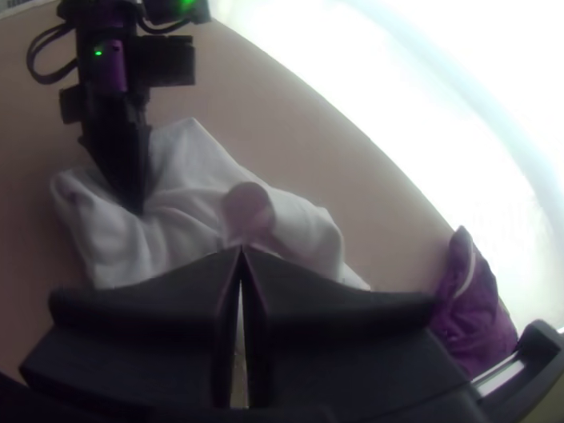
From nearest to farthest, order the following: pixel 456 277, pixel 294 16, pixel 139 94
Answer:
pixel 139 94 < pixel 456 277 < pixel 294 16

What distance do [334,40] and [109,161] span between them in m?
0.518

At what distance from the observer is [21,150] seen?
0.190 meters

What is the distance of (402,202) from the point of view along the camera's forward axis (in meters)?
0.373

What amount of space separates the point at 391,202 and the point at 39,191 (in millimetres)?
421

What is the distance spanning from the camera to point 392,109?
1.651 ft

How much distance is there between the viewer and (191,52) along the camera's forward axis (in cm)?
18.1

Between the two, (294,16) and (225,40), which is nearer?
(225,40)

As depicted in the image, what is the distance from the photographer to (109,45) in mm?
148

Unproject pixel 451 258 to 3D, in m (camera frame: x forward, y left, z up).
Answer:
(0.339, -0.247, -0.074)

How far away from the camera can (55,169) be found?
0.203 metres

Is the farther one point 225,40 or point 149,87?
point 225,40

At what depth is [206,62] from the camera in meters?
0.368

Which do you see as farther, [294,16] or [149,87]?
[294,16]

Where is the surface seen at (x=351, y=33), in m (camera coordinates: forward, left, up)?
(0.468, -0.158, 0.359)

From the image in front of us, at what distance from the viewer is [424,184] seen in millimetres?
527

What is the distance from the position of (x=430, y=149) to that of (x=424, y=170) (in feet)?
0.149

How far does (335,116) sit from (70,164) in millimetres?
376

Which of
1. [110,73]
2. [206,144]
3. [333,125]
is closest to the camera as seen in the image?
[110,73]

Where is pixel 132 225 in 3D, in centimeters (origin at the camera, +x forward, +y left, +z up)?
(17.8, 10.7, -1.3)

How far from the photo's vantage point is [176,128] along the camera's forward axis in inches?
9.52

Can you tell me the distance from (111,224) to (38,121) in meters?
0.203

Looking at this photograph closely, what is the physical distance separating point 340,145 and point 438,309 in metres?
0.255
